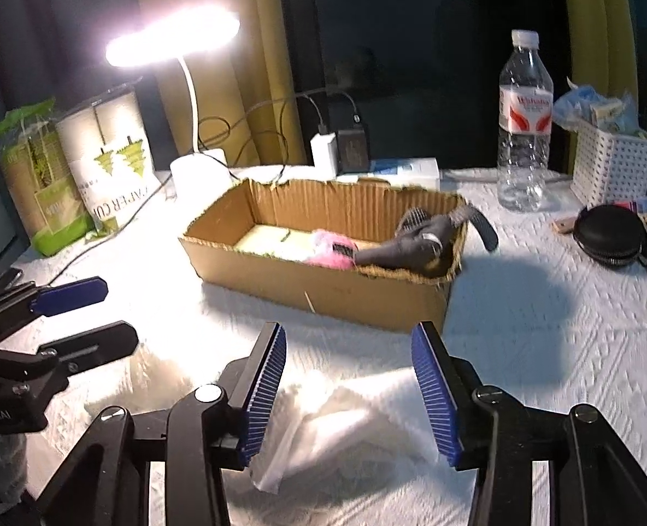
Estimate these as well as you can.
Question: How far away from the viewer does the point at [446, 445] sit? I need it in cm. Just the number.
Answer: 7.1

Question: Measured from the camera, is the bench located at [545, 321] farther than the pink plush located at [329, 247]? (Y/N)
Answer: N

Question: I wonder if the black round case located at [607, 234] is further away from the camera than the white basket located at [613, 163]. (Y/N)
Answer: N

Question: I'm trying to figure out if the crumpled white cloth located at [348, 425] or the grey glove located at [419, 239] is closer to the camera. Which?
Answer: crumpled white cloth

Question: The point at [62, 169] or the cardboard box located at [321, 288], farther from camera?
Answer: point at [62, 169]

Question: How far do you reckon the cardboard box located at [321, 288] is from the pink plush located at [329, 247]? I need it in cm. Just the number.
Answer: 5.8

Question: How far off is the point at [206, 303] from whoever took this picture? I need it in cm. Just the number.
Answer: 33.0

Question: From the camera's point of view, which is nearer: the point at [325, 104] or the point at [276, 13]?
Answer: point at [276, 13]

